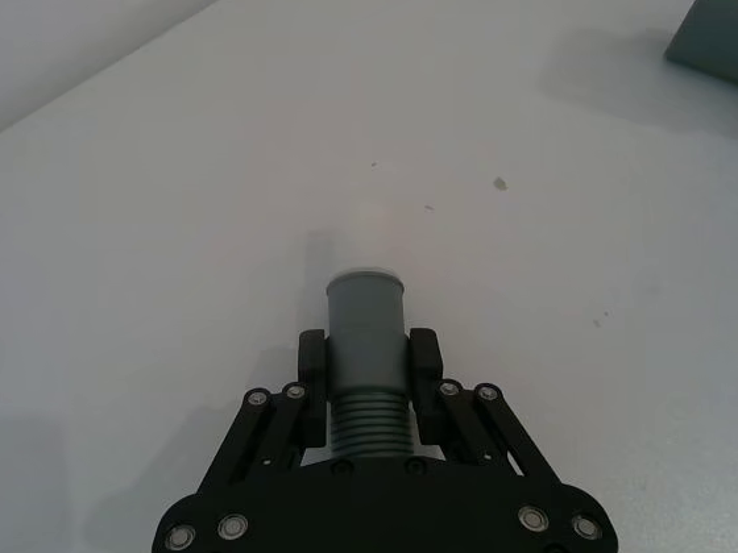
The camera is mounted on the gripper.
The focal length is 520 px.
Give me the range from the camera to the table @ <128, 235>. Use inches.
7.9 in.
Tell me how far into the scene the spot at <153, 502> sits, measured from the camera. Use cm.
15.3 cm.
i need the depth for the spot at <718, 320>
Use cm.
17.7 cm.
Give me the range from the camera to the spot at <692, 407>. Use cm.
16.3 cm.
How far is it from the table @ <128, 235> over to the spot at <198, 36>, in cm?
12.0 cm.
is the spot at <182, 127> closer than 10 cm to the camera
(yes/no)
No.
